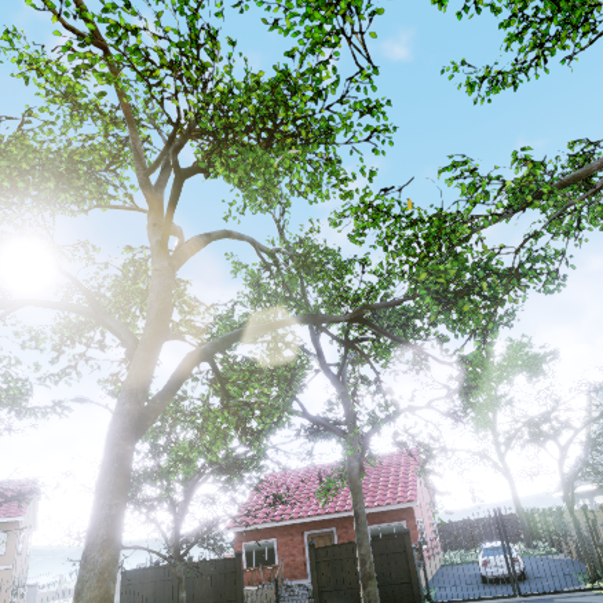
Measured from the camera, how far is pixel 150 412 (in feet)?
23.8

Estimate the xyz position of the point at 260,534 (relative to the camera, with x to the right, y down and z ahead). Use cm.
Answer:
(-214, 1265, 2262)

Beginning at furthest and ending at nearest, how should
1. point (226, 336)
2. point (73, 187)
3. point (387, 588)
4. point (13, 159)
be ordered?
point (387, 588)
point (73, 187)
point (13, 159)
point (226, 336)

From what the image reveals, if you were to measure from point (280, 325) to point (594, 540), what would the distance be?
52.3ft

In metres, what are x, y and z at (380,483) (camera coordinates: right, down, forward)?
(4.33, 9.93, 22.51)

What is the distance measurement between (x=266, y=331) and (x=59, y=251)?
653cm

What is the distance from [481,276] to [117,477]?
323 inches

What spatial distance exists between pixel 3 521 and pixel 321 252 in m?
29.1

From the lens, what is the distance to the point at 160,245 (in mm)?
9230

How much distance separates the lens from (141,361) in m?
7.50

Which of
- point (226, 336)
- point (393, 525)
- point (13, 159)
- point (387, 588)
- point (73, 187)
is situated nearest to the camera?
point (226, 336)

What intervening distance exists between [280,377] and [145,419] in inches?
320

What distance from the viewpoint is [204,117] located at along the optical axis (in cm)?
866

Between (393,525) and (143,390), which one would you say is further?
(393,525)

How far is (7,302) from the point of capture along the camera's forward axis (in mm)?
10579

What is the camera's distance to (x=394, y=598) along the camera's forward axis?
1441cm

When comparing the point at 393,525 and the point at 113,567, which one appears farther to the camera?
the point at 393,525

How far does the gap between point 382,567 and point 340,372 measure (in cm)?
743

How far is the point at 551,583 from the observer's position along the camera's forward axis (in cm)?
1471

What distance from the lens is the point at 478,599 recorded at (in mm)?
13523

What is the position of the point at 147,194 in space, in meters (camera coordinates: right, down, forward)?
(-3.30, -2.25, 10.36)

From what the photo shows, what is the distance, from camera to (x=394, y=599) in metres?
14.4

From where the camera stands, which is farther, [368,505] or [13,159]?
[368,505]
